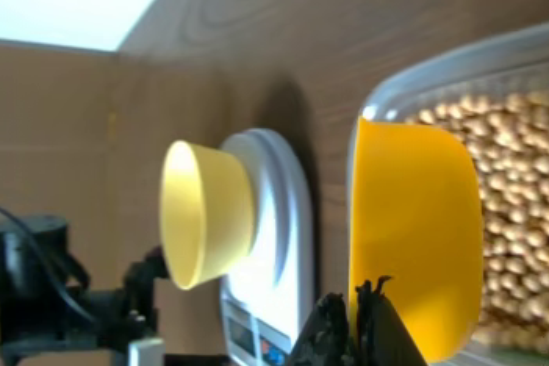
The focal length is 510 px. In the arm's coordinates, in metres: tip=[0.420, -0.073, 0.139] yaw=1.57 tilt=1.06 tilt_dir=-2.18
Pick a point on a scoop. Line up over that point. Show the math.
Scoop: at (415, 191)
Going straight down, the gripper lands at: (449, 326)
Error right in the picture ≈ -0.006 m
Error up in the picture ≈ 0.029 m
Picture right, in the arm's axes = (cos(yaw), sin(yaw)) = (cos(1.57), sin(1.57)) = (0.001, 1.000)
Picture up, in the arm's axes = (-sin(yaw), cos(yaw)) = (-1.000, 0.001)
Move = error right * picture right + error up * picture up = -0.006 * (0.001, 1.000) + 0.029 * (-1.000, 0.001) = (-0.029, -0.006) m
Goal = tip + move = (0.420, -0.073) + (-0.029, -0.006) = (0.391, -0.079) m
Distance to move = sqrt((-0.029)^2 + (-0.006)^2) = 0.030 m
Already lined up (within 0.02 m)? 0.030 >= 0.02, so no
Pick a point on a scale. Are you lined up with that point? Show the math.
Scale: at (266, 290)
Going straight down, the gripper lands at: (449, 326)
Error right in the picture ≈ -0.292 m
Error up in the picture ≈ -0.040 m (measured in the arm's xy plane; from this camera angle, the point appears above the landing spot)
Picture right, in the arm's axes = (cos(yaw), sin(yaw)) = (cos(1.57), sin(1.57)) = (0.001, 1.000)
Picture up, in the arm's axes = (-sin(yaw), cos(yaw)) = (-1.000, 0.001)
Move = error right * picture right + error up * picture up = -0.292 * (0.001, 1.000) + (-0.040) * (-1.000, 0.001) = (0.040, -0.292) m
Goal = tip + move = (0.420, -0.073) + (0.040, -0.292) = (0.460, -0.365) m
Distance to move = sqrt(0.040^2 + (-0.292)^2) = 0.295 m
Lined up (within 0.02 m)? 0.295 >= 0.02, so no
